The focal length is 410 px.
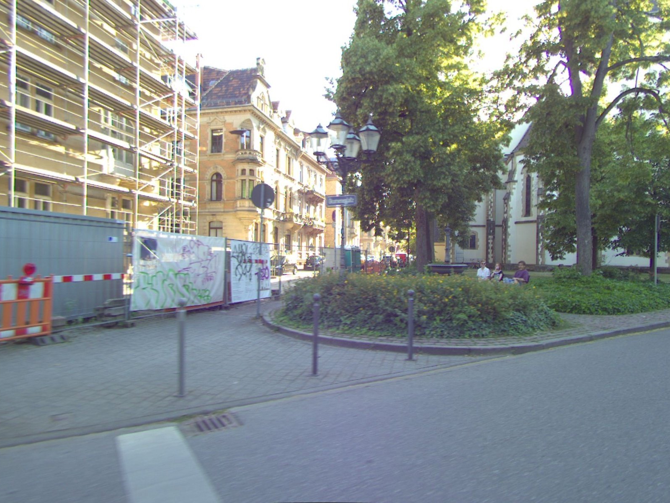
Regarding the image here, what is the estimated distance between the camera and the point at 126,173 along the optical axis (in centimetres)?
2232

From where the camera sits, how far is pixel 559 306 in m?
11.4

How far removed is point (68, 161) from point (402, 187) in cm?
1491

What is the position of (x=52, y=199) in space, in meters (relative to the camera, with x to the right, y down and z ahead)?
(-12.28, -2.17, 17.64)

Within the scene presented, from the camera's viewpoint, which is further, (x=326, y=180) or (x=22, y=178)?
(x=326, y=180)

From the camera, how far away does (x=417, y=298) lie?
26.5 ft

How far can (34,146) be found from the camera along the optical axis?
54.9ft

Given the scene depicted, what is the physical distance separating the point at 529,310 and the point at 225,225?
30070 millimetres

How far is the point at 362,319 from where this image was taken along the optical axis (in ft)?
25.7

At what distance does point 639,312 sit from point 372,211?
17510 millimetres

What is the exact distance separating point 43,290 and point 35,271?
48.2 inches

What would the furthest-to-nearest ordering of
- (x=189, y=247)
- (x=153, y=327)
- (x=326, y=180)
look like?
(x=326, y=180), (x=189, y=247), (x=153, y=327)

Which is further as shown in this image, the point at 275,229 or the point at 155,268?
the point at 275,229

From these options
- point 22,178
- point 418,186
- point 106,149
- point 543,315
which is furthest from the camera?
point 106,149

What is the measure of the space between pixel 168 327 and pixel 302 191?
1682 inches

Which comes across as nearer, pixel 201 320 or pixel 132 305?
pixel 132 305

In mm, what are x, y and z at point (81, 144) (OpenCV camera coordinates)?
(-10719, -4339, 17224)

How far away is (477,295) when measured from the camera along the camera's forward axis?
8.09 metres

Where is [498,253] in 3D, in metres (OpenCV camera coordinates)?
(19.11, 0.27, 48.76)

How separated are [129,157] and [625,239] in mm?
25339

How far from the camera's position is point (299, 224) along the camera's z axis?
1837 inches

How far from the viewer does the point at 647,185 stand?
62.5ft

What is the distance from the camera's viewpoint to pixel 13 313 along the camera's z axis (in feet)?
23.6
